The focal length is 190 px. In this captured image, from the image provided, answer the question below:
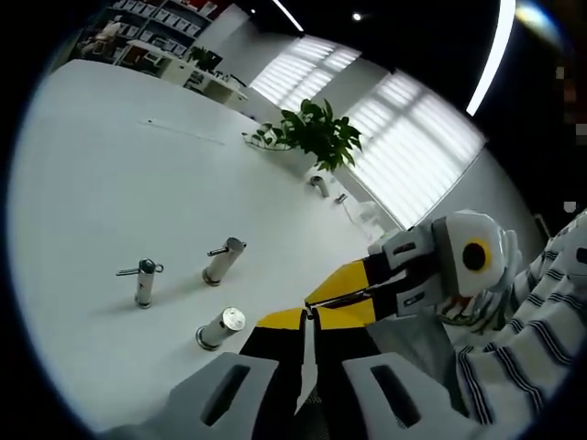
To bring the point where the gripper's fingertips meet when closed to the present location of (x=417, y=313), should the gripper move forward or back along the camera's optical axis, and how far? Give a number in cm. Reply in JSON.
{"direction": "forward", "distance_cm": 2.2}

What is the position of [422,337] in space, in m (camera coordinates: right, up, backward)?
(0.182, -0.179, -0.227)

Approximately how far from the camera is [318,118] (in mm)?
789

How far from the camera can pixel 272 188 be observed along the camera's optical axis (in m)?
0.549

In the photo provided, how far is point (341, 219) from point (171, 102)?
0.857 meters

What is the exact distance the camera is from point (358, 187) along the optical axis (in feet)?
7.800

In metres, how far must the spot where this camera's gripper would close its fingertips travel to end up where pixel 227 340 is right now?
0.116

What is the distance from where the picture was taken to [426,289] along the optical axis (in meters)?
0.143

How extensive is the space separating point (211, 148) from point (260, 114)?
3241 mm

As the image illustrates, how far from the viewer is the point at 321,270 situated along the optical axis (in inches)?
16.24

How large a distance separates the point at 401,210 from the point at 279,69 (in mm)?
3478

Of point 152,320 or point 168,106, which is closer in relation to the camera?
point 152,320

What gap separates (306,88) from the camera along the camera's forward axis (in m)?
2.730

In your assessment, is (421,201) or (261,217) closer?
(261,217)

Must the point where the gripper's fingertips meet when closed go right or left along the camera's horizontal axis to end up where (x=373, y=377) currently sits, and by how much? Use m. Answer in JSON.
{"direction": "right", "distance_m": 0.018}

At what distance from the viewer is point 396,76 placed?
2053 mm

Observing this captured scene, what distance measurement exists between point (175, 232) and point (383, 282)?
0.242 m

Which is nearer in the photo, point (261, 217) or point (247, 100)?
point (261, 217)

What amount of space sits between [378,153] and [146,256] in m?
2.573

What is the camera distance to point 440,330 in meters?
0.218

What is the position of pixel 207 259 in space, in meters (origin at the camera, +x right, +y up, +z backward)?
(-0.125, -0.046, -0.222)

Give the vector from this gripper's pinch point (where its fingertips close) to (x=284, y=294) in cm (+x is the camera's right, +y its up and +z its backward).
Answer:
(-3.6, -4.9, -16.4)

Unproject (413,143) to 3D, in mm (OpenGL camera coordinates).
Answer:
(1372, 1037, -2080)

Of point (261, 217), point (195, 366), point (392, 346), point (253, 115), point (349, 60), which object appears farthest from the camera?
point (253, 115)

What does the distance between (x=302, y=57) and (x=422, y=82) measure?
7.539 ft

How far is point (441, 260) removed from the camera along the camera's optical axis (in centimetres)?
14.4

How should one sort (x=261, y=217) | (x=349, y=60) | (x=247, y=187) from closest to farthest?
(x=261, y=217), (x=247, y=187), (x=349, y=60)
